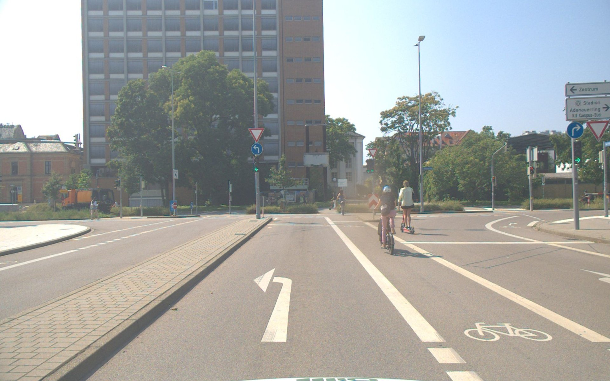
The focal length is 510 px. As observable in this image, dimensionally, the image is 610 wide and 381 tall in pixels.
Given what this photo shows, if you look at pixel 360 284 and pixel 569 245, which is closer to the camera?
pixel 360 284

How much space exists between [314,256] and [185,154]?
53.0m

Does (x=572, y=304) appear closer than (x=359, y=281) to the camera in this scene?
Yes

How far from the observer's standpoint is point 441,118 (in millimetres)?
79246

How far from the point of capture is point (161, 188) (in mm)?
69674

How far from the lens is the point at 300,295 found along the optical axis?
7.68 m

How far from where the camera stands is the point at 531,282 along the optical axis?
8789mm

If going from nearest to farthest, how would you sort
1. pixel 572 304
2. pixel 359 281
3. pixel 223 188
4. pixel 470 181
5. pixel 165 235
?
1. pixel 572 304
2. pixel 359 281
3. pixel 165 235
4. pixel 470 181
5. pixel 223 188

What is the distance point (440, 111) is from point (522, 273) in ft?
232

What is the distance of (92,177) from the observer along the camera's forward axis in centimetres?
7957

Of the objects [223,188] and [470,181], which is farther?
[223,188]

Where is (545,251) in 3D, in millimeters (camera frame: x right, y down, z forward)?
(6147, 1595, 13394)

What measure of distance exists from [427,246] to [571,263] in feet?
13.6

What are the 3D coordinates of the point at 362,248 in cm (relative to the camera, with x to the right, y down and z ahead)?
(143, 159, 1395)

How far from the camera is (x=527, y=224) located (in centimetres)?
2319

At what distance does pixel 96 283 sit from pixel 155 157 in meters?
55.3

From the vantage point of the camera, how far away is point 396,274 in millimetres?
9443

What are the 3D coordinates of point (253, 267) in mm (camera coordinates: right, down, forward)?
(-1151, 1546, 10418)

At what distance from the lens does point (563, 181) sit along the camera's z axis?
2732 inches

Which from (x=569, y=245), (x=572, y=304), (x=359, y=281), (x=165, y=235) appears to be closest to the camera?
(x=572, y=304)

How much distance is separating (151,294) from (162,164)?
5663 cm

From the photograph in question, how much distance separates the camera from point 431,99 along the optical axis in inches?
3145

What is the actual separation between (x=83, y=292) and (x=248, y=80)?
66.6 metres
